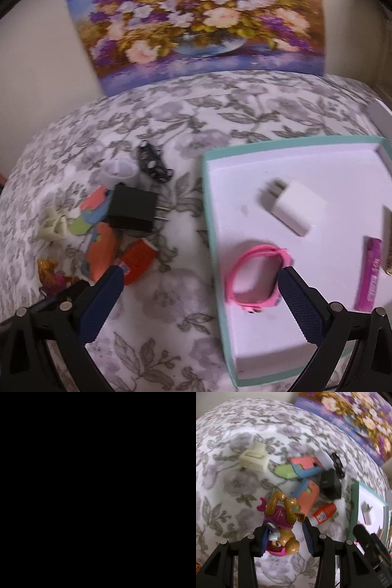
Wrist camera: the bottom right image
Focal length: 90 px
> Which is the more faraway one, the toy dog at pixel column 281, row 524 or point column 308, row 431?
point column 308, row 431
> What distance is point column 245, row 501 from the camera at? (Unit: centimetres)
15
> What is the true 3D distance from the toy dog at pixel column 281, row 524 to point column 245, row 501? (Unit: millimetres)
93
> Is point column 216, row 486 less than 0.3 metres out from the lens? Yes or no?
Yes.
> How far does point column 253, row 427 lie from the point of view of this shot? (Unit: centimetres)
20
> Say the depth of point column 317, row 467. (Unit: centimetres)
19
